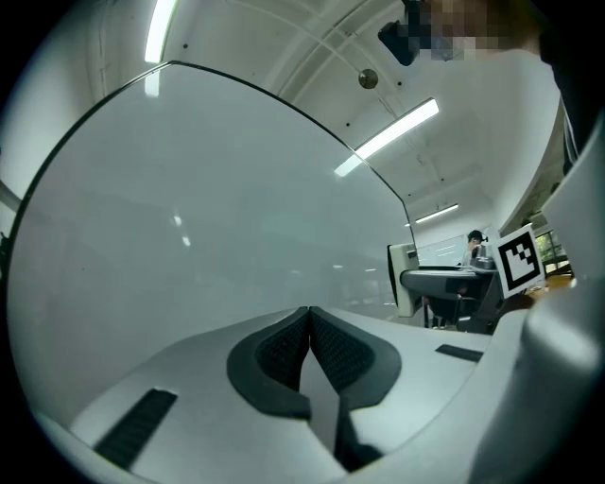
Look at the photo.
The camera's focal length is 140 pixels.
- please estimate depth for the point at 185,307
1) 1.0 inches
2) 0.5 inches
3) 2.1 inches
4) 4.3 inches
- 4
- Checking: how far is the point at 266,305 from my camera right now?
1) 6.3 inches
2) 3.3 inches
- 1
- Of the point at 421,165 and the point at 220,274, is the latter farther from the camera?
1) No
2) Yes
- 1
